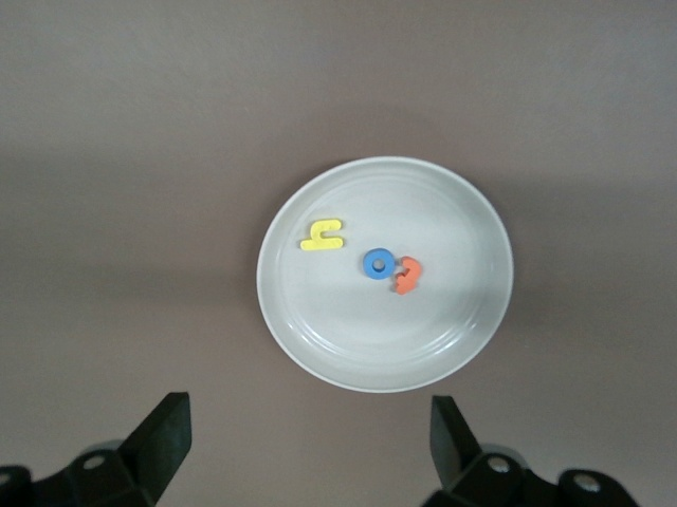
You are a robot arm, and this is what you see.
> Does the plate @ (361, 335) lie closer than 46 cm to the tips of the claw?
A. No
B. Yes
B
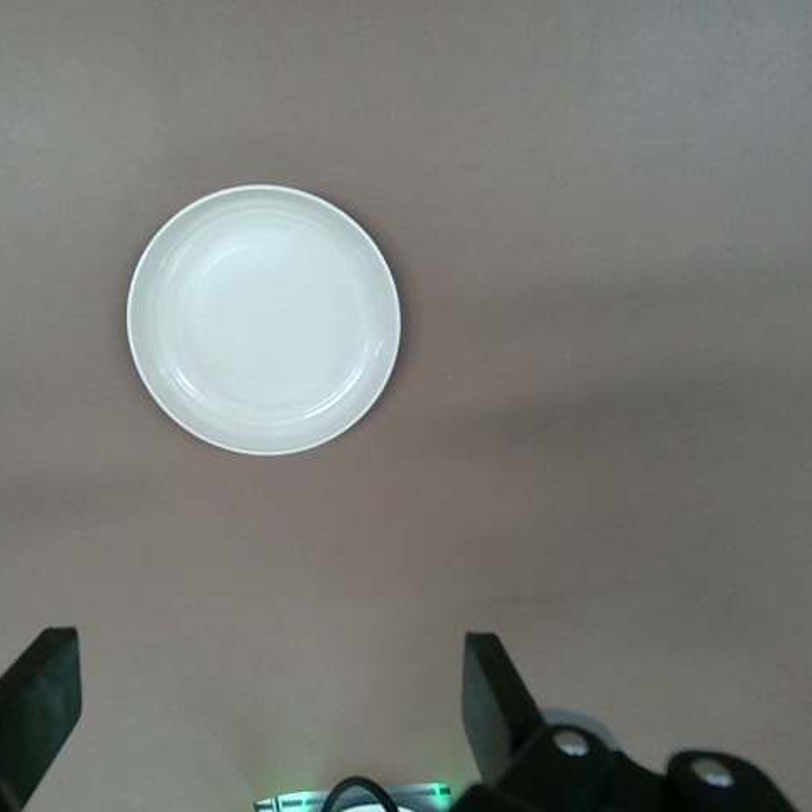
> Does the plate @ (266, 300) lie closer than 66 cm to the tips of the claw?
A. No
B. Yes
B
